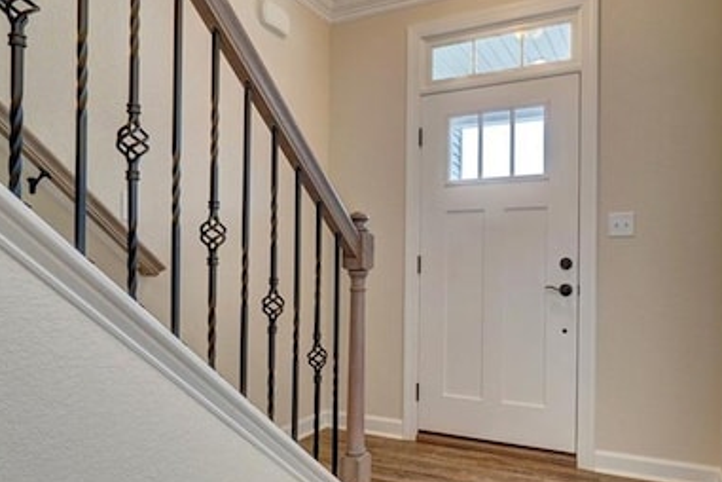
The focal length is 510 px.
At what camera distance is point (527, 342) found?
2.72 meters

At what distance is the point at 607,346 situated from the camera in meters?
2.49

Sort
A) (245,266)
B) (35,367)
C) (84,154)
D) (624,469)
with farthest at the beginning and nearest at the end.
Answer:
(624,469) → (245,266) → (84,154) → (35,367)

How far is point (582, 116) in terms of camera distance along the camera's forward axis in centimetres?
263

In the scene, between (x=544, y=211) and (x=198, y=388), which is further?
(x=544, y=211)

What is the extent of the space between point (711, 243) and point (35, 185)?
8.80 ft

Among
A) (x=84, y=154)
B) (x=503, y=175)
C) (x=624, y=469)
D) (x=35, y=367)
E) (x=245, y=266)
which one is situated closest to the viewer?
(x=35, y=367)

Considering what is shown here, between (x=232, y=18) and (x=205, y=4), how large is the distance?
7 centimetres

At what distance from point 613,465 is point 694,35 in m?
2.16

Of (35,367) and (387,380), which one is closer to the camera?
(35,367)

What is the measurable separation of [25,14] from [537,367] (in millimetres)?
2567

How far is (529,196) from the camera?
109 inches

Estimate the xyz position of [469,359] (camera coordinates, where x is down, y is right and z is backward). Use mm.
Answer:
(693, 640, -2893)

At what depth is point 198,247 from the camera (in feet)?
8.49

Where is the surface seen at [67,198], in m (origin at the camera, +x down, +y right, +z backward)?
(-0.13, -0.93, -1.79)

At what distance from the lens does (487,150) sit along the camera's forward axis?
2.93 meters

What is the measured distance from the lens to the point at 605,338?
2.50m

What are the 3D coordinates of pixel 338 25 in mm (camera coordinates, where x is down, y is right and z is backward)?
(-1379, -121, -3439)

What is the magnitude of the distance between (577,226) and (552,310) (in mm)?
466

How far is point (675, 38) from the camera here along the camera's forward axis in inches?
95.3

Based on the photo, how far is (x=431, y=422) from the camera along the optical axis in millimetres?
2987

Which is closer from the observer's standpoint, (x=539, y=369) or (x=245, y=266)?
(x=245, y=266)

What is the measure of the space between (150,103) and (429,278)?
1685 millimetres
